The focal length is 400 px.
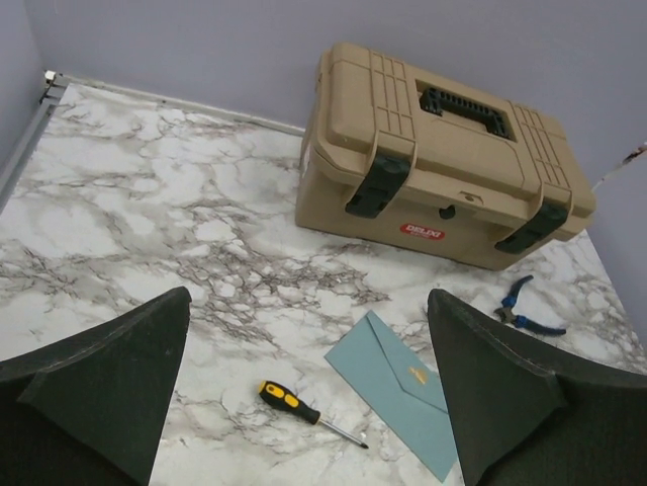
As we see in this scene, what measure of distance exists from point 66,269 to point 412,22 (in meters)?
0.62

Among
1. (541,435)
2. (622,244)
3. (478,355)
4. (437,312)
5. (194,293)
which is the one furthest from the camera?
(622,244)

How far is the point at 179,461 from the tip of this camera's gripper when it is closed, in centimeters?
38.1

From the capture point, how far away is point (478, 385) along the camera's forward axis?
10.1cm

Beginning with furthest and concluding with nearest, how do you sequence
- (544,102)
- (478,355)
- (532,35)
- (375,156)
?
1. (544,102)
2. (532,35)
3. (375,156)
4. (478,355)

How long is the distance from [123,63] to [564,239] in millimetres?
772

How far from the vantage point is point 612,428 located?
0.05 metres

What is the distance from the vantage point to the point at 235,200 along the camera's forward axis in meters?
0.64

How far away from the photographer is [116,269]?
513 millimetres

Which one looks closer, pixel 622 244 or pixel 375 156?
pixel 375 156

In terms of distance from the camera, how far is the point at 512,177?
0.55 metres

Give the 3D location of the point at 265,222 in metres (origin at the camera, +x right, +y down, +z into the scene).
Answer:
(-0.098, -0.041, 0.632)

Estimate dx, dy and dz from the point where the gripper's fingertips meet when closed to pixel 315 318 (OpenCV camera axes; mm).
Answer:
(-9, 83, 423)

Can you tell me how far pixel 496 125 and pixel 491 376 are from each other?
1.978ft

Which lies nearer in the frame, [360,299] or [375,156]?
[375,156]

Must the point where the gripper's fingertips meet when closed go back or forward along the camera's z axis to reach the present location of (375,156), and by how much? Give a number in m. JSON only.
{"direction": "forward", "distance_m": 0.340}

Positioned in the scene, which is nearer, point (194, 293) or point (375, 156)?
point (375, 156)

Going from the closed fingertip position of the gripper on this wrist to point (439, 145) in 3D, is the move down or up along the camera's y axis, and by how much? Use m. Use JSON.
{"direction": "up", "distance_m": 0.155}

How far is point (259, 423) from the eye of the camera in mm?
473

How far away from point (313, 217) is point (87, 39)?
0.46 meters

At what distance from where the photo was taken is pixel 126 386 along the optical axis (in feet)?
0.33

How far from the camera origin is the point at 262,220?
63.3 centimetres

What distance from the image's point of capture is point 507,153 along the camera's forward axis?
57.4 centimetres

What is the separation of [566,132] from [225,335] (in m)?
0.80

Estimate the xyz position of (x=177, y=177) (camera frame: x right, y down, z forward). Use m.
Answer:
(-0.235, -0.110, 0.621)

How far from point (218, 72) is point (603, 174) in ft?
2.97

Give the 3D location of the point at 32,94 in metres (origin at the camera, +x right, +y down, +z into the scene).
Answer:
(-0.475, -0.247, 0.633)
